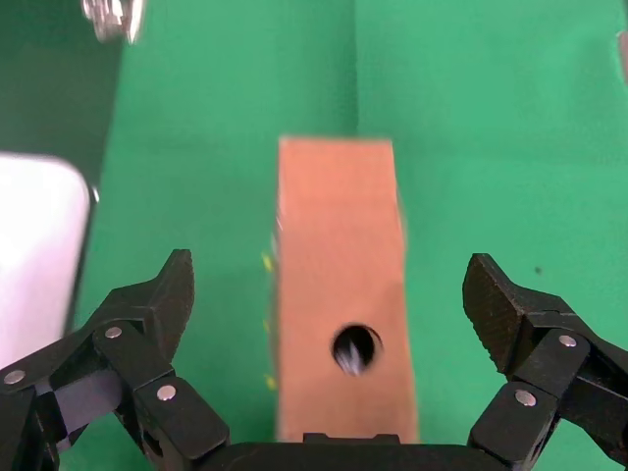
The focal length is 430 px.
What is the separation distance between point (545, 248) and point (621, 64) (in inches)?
10.23

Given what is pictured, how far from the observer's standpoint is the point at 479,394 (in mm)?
412

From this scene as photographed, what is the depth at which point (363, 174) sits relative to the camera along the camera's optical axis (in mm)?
186

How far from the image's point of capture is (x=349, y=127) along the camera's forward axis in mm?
492

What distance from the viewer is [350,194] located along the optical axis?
18.3 centimetres

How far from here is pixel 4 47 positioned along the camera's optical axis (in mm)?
544

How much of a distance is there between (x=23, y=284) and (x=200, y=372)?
0.226 m

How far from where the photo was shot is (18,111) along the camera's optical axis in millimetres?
517

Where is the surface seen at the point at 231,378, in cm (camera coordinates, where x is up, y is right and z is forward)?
(-13.9, -8.1, 41.4)

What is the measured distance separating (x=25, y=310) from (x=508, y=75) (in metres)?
0.608

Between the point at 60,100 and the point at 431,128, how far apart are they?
448mm

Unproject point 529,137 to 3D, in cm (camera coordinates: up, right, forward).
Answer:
(11.1, 24.5, 49.0)

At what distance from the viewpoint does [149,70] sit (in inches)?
20.42

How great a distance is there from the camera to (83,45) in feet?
1.773

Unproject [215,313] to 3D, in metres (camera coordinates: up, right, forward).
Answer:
(-0.079, -0.100, 0.432)

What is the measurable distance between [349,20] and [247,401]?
457 millimetres

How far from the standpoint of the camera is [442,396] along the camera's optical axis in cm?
41.1

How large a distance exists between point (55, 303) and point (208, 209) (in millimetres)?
192
